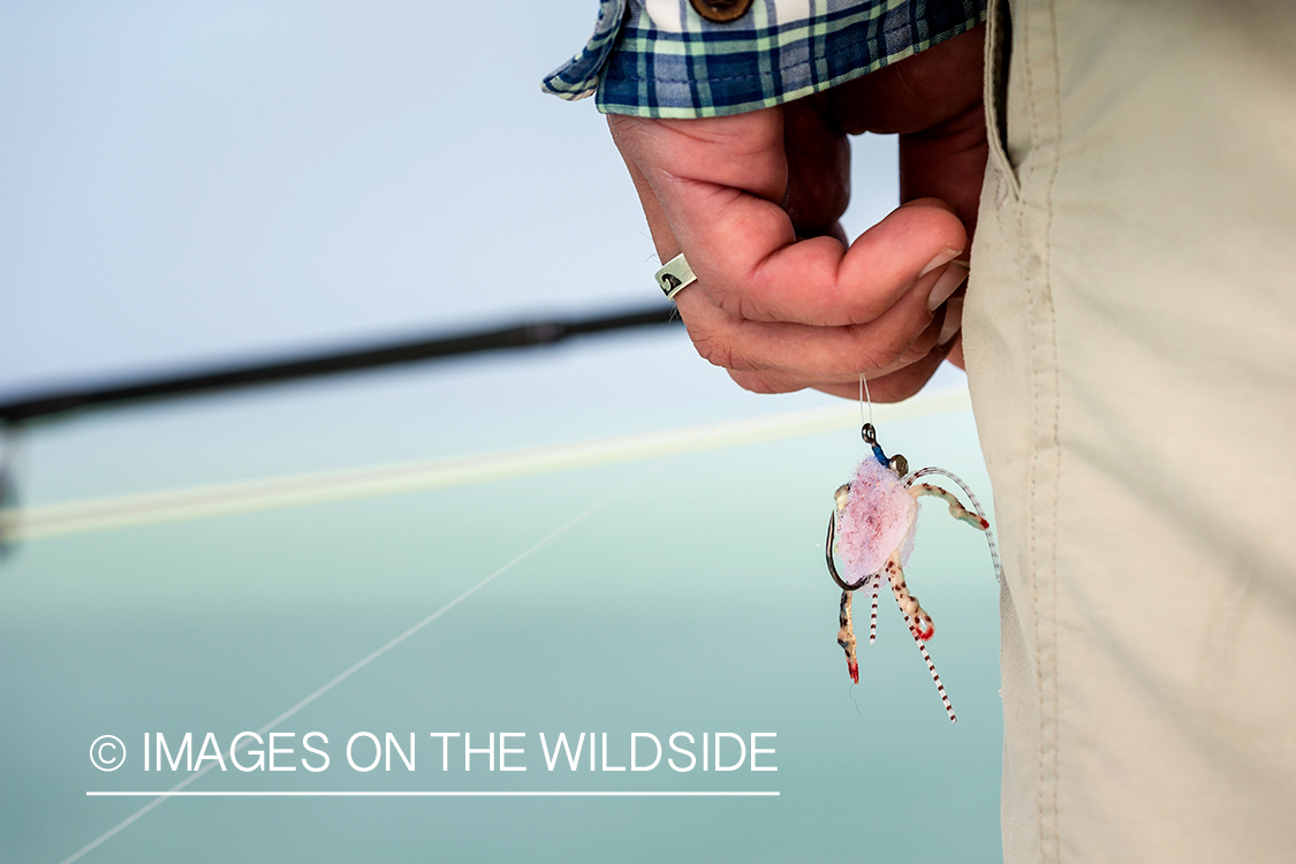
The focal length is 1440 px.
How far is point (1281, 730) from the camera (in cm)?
24.1
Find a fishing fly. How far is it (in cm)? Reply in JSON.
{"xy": [889, 542], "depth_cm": 32.9}
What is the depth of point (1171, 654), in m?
0.246
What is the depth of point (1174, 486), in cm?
24.4
